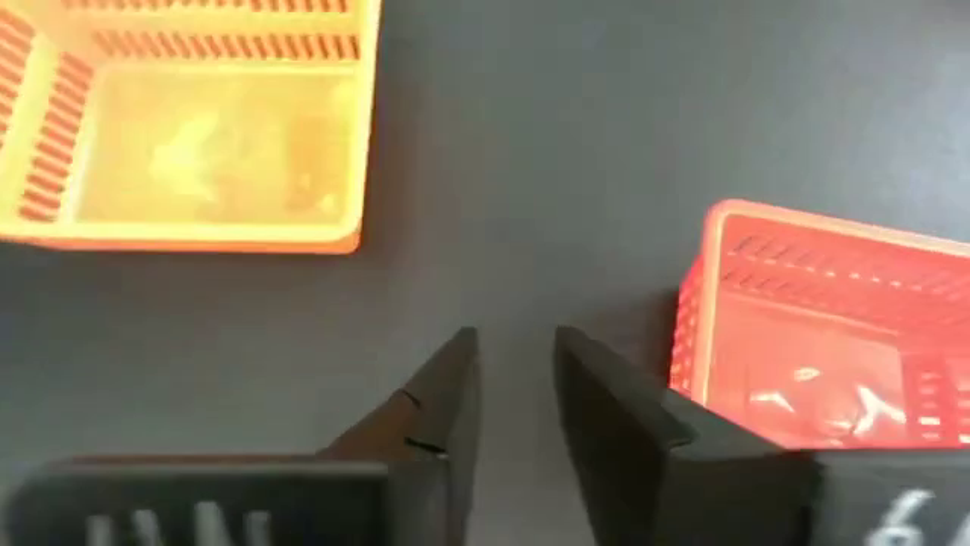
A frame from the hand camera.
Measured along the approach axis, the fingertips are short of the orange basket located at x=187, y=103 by 13.6 cm.
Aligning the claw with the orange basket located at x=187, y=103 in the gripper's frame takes 14.4 cm to the left and 5.0 cm up.
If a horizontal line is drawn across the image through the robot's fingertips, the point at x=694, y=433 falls below it.
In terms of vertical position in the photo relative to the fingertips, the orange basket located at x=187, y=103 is further up.
